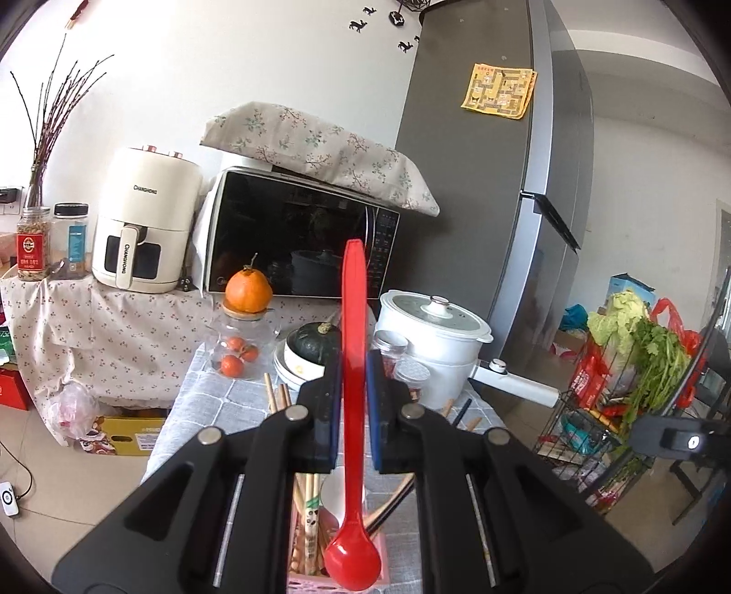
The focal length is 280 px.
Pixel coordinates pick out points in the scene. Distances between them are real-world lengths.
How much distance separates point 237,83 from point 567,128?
1.038 m

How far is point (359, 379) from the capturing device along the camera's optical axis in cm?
11.7

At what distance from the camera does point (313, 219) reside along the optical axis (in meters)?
0.591

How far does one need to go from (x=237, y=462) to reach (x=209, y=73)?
3.088 feet

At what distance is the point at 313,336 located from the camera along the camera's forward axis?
496mm

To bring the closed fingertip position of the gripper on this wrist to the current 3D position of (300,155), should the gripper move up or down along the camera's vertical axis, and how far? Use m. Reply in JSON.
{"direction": "up", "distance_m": 0.294}

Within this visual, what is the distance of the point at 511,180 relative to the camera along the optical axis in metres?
0.629

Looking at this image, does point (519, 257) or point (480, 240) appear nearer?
point (519, 257)

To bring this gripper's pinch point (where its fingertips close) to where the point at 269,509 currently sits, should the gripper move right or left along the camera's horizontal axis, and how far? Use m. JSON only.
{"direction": "left", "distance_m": 0.018}

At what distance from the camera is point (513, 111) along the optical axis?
591mm

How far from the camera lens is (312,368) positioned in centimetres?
45.1

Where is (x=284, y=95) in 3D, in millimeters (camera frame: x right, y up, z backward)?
(-218, 613, -728)

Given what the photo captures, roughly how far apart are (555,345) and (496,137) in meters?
2.311

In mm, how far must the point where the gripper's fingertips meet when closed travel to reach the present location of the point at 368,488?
286

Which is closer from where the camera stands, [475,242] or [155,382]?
[155,382]

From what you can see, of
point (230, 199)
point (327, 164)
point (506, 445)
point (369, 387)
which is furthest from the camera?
point (327, 164)

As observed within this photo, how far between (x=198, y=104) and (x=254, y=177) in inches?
16.90

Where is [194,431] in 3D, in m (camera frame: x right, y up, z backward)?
(-0.220, -0.200, -0.308)

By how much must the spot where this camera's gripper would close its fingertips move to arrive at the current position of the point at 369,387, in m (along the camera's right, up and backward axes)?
(0.006, -0.001, 0.035)

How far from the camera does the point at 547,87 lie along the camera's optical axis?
0.493 m

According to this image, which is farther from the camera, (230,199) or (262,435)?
(230,199)

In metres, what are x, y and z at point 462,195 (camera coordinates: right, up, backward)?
(0.325, 0.272, -0.760)

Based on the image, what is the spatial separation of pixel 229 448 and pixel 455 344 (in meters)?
0.443

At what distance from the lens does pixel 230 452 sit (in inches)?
2.57

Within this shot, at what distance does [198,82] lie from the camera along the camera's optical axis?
566 millimetres

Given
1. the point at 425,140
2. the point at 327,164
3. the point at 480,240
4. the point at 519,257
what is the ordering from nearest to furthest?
the point at 327,164, the point at 519,257, the point at 480,240, the point at 425,140

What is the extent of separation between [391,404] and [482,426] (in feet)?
1.689
